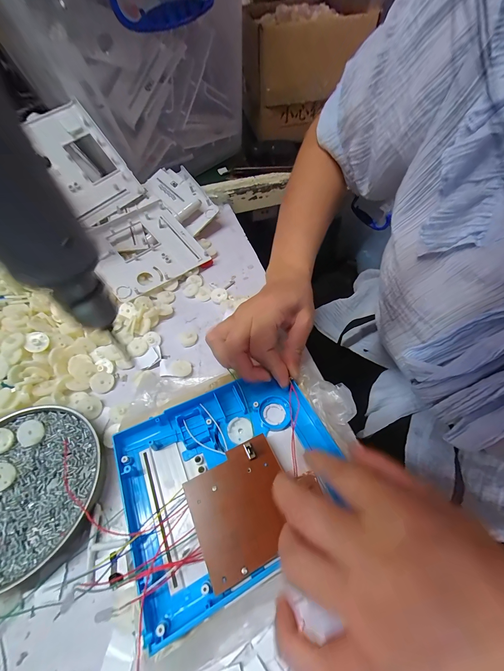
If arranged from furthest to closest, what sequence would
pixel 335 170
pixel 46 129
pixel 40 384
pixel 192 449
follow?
pixel 46 129 → pixel 335 170 → pixel 40 384 → pixel 192 449

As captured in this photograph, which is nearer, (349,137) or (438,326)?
(438,326)

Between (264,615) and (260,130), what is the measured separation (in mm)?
747

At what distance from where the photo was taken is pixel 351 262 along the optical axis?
35.62 inches

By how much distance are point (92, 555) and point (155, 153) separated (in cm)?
59.4

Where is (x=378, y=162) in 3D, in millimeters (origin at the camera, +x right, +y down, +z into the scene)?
(117, -161, 239)

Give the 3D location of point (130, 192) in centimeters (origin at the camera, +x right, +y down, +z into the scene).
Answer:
(-19.7, -23.2, 41.7)

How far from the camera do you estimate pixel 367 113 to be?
9.72 inches

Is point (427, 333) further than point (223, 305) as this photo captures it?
No

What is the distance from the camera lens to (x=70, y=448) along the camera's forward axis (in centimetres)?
24.4

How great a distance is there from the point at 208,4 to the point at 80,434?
0.585m

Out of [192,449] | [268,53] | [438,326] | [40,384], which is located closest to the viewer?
[438,326]

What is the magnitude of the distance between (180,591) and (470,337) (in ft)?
0.833

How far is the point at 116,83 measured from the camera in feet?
1.291

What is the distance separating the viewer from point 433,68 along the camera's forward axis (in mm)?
177

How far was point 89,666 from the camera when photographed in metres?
0.175

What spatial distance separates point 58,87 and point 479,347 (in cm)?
64.8

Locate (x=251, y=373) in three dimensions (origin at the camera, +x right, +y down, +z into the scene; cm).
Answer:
(0.0, 3.4, 23.0)

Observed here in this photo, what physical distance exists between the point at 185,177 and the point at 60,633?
0.605 m

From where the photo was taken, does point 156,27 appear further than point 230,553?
Yes

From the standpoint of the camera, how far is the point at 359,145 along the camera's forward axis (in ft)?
0.877

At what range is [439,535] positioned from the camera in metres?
0.123

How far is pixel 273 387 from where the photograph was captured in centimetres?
25.0
